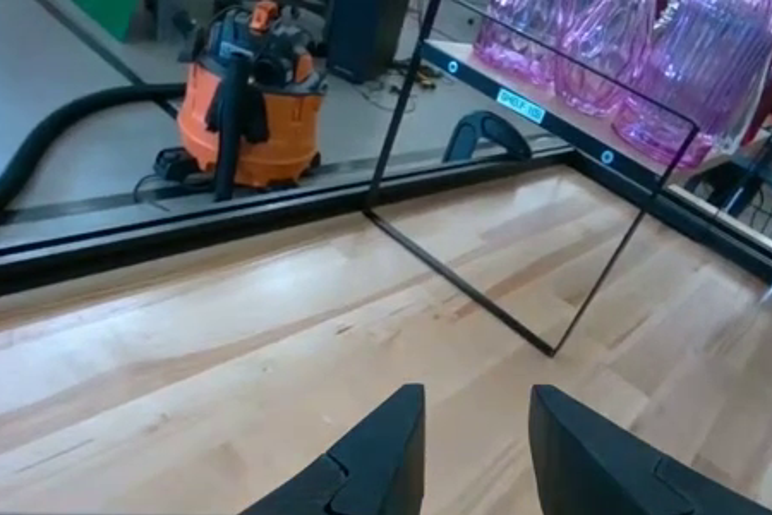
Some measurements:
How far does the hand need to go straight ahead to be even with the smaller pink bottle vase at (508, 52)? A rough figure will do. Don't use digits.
thirty-three centimetres
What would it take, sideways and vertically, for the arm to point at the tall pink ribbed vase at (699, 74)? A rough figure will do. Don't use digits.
right by fifteen centimetres and up by eight centimetres
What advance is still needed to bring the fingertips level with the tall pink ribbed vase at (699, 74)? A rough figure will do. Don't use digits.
twenty-six centimetres
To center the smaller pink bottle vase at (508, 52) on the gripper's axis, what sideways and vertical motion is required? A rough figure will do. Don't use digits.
right by four centimetres and up by ten centimetres
